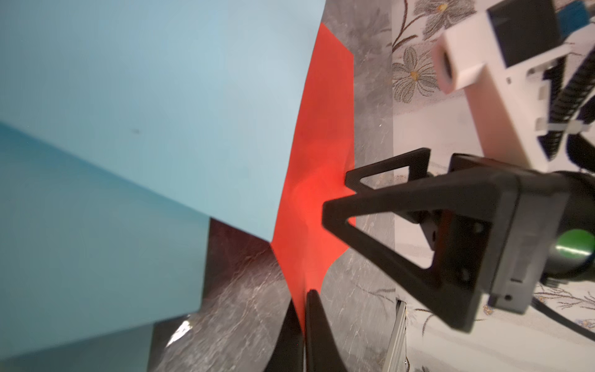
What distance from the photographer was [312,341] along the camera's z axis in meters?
0.066

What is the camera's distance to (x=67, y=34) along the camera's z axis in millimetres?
49

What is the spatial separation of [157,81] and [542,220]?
0.134 meters

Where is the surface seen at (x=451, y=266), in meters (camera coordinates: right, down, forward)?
(0.065, 0.034, 0.091)

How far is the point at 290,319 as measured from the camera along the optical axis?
0.074 meters

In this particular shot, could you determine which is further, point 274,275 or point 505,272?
point 274,275

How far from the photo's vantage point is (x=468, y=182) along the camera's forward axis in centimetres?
8.0

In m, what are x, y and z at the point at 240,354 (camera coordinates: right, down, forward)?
(-0.032, 0.082, 0.106)

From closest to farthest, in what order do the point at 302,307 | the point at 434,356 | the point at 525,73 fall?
the point at 302,307, the point at 525,73, the point at 434,356

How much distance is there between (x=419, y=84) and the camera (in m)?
0.427

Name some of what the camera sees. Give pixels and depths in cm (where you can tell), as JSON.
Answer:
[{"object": "red paper", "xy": [317, 206]}, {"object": "light blue paper", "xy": [161, 112], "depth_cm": 6.3}]

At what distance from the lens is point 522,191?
72mm

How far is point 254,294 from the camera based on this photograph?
11.3 centimetres

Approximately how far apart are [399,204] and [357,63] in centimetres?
19.6

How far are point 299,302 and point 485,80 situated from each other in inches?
5.69

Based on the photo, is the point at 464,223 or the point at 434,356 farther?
the point at 434,356

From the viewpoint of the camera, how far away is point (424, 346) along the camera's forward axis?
0.552 m

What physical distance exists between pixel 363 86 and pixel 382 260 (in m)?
0.210
